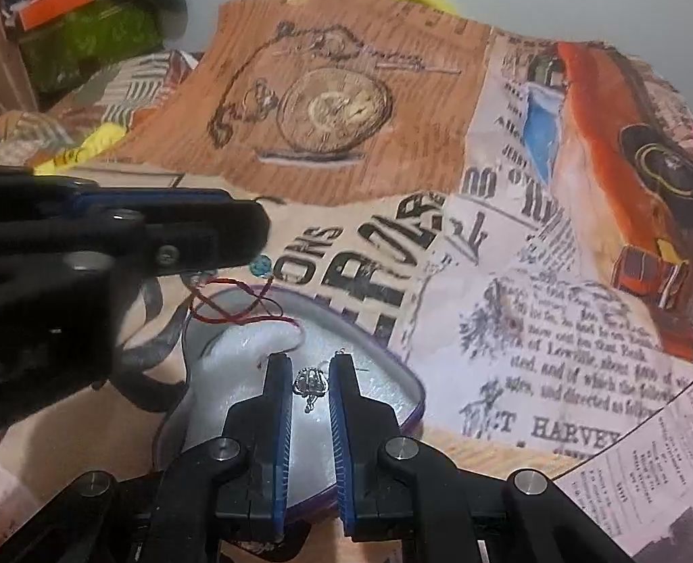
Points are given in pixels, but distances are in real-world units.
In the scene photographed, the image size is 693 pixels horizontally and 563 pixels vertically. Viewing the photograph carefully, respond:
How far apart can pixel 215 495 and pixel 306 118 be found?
1.412 feet

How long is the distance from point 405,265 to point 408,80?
12.27 inches

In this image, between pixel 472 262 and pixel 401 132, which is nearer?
pixel 472 262

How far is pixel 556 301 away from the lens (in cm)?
20.6

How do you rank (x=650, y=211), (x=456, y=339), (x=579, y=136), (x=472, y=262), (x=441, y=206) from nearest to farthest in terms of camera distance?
(x=456, y=339)
(x=472, y=262)
(x=441, y=206)
(x=650, y=211)
(x=579, y=136)

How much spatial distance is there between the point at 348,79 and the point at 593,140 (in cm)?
31.0

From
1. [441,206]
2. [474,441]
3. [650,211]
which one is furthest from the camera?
[650,211]

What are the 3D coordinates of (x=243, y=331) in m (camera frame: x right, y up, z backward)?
(-0.043, -0.021, -0.170)

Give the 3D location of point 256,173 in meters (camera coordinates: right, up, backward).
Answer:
(-0.089, 0.109, -0.403)

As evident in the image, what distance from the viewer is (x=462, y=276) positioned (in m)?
0.213

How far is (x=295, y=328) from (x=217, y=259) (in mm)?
78

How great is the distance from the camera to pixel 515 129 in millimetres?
400

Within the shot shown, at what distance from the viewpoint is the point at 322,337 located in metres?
0.169

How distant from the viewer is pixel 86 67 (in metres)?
0.945

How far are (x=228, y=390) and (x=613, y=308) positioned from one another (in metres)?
0.211

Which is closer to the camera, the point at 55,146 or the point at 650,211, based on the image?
the point at 650,211

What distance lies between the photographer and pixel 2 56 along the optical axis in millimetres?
1061

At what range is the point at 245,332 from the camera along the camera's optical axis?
17.0cm

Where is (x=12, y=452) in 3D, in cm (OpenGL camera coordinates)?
(-16.6, -9.0, -14.8)

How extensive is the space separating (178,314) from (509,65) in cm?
58.0

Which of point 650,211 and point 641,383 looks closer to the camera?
point 641,383

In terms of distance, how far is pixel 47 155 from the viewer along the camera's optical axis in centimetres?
64.9

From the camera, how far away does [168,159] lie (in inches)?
16.57
